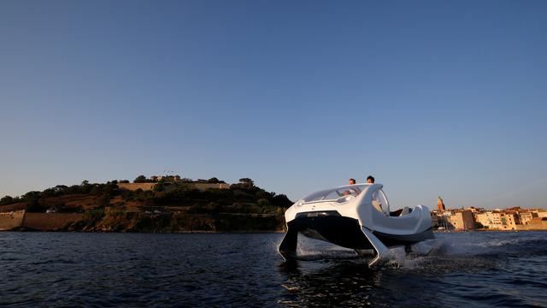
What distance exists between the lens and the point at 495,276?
12.0m

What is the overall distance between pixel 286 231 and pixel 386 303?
7.54 m

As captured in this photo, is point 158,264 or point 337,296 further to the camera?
point 158,264

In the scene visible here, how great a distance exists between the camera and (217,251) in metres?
26.0

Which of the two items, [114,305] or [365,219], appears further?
[365,219]

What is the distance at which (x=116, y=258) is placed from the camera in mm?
19750

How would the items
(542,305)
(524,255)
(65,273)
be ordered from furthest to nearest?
1. (524,255)
2. (65,273)
3. (542,305)

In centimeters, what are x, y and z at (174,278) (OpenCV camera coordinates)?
(-389, 490, 1227)

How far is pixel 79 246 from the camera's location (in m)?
30.0

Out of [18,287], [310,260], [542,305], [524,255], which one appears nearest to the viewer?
[542,305]

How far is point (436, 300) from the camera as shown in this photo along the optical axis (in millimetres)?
8320

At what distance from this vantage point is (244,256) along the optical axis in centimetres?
2100

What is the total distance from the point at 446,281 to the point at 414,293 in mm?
2741

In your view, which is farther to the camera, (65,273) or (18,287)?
(65,273)

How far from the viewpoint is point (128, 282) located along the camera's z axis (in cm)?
1136

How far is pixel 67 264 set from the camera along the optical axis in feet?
54.3

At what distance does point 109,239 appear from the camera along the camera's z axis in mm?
44125

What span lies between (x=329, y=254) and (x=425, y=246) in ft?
30.2

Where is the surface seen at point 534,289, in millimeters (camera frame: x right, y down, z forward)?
(8270, 4291, 9867)

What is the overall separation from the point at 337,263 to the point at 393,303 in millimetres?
7517

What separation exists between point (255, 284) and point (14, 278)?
380 inches

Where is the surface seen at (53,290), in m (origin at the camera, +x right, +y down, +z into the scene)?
(-7.08, 4.38, 10.02)

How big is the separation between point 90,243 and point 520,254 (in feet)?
131
